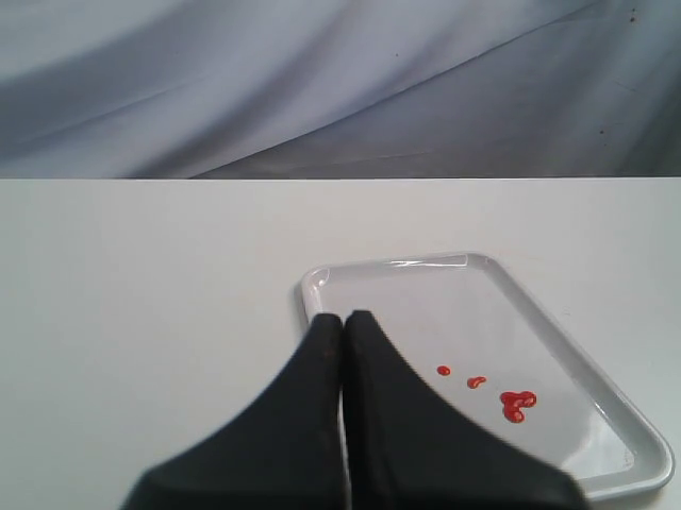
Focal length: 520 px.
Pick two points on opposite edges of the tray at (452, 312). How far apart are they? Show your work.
Physical size ≈ 26.8 cm
Edges: (360, 262), (673, 463)
Size in the image = √((673 - 360)² + (463 - 262)²) = 372 px
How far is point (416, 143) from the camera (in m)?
1.184
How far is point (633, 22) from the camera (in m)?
1.127
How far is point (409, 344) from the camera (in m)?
0.398
